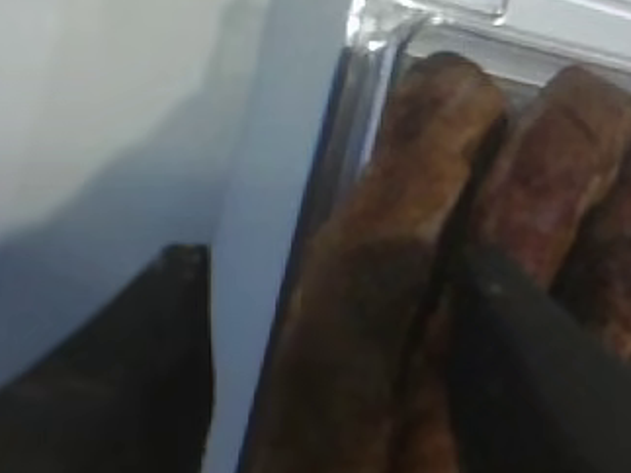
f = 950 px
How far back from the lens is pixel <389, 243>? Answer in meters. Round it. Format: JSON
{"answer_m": 0.13}

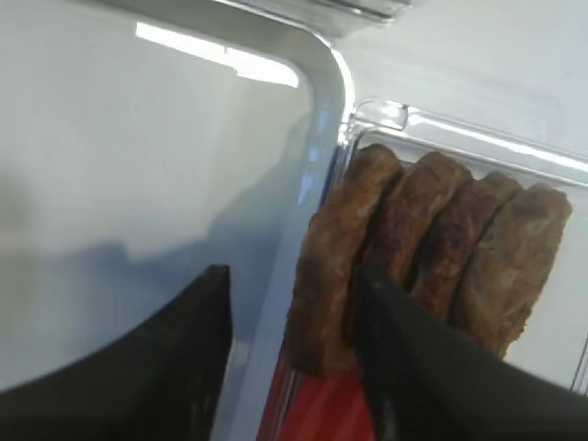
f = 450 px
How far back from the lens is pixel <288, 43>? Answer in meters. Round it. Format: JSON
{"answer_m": 0.19}

